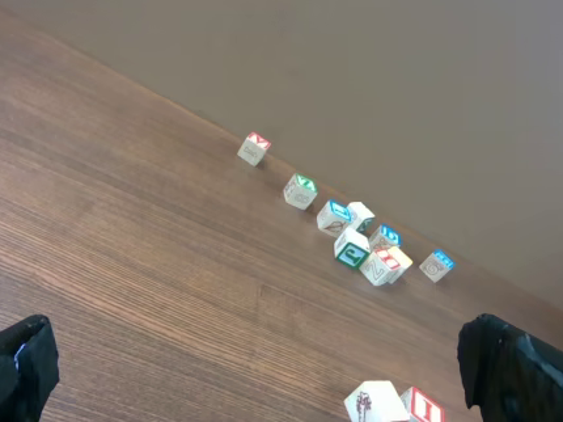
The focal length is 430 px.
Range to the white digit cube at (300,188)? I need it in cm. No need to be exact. approx. 54 cm
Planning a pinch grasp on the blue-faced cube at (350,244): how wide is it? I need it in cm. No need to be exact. approx. 4 cm
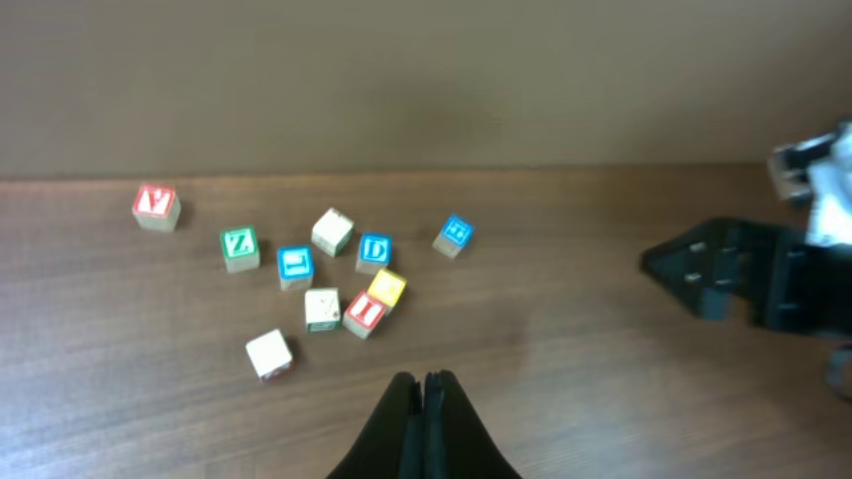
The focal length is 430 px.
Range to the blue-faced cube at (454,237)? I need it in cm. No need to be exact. approx. 47 cm
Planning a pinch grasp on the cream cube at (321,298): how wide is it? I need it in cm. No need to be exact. approx. 3 cm
